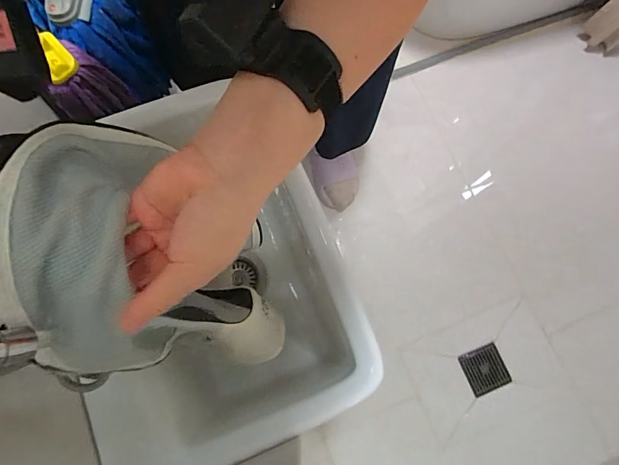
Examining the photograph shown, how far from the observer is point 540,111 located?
3.809 feet

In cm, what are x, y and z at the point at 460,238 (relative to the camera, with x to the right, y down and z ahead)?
(37.9, 1.4, 98.0)

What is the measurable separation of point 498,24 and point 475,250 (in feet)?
2.017

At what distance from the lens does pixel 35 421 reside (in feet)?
1.163

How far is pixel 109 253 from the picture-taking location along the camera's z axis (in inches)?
9.55

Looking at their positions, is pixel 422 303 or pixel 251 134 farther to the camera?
pixel 422 303

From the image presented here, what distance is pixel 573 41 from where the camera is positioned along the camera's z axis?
106.0 centimetres

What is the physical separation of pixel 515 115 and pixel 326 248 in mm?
995

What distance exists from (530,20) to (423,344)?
889 millimetres

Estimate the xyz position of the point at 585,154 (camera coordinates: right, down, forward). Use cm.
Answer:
(79.5, -22.5, 112.2)

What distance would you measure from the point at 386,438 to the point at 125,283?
78.7 centimetres

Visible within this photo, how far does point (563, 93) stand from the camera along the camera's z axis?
1118 millimetres

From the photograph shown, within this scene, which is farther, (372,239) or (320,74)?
(372,239)

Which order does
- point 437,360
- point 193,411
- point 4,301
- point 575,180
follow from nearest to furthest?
point 4,301 → point 193,411 → point 437,360 → point 575,180

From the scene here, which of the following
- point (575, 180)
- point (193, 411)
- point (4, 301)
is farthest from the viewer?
point (575, 180)

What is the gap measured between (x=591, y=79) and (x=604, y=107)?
3.48 inches

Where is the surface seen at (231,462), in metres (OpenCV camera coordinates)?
(-0.086, 0.255, 0.433)

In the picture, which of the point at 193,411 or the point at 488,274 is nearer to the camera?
the point at 193,411

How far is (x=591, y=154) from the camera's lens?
1.114 metres

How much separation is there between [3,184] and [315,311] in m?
0.489

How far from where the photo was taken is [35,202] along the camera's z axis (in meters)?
0.231

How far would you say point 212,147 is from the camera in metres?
0.226

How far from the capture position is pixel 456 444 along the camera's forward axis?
82.9cm
